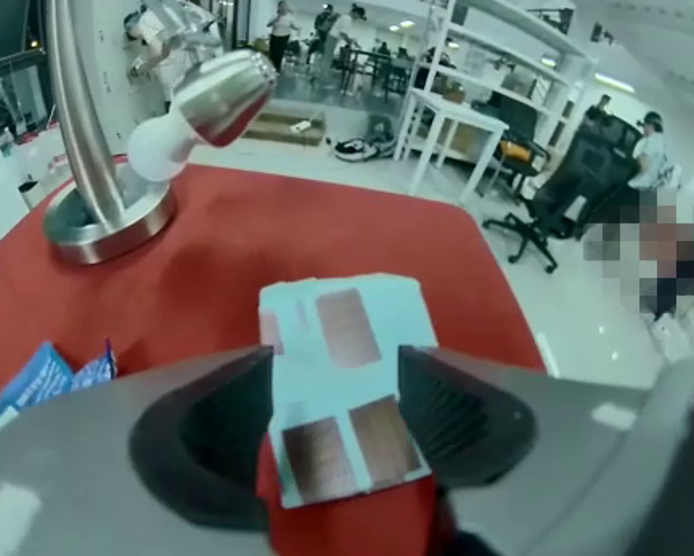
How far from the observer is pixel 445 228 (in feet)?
0.95

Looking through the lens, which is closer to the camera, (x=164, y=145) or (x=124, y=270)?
(x=164, y=145)

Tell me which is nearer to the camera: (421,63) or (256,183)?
(256,183)

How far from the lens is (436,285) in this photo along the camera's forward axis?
8.96 inches

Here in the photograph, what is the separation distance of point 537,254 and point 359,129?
231.2 cm

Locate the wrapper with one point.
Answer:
[31,391]

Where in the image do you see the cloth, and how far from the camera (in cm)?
(349, 383), 13.8 cm

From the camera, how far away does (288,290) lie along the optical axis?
157 millimetres

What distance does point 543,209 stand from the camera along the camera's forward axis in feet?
4.21

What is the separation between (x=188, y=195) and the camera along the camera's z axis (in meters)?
0.24

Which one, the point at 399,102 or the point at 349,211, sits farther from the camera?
the point at 399,102

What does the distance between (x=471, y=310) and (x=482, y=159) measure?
1.97m

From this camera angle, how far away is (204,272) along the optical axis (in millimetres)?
185

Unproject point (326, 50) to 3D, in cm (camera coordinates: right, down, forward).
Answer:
(-28.4, -367.6, 285.7)

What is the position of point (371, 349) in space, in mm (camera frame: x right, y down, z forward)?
(15, 44, 149)

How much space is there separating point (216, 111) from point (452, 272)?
0.25m

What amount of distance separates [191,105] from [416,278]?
224 millimetres

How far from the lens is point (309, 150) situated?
2.11m

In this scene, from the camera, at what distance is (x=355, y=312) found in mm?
157
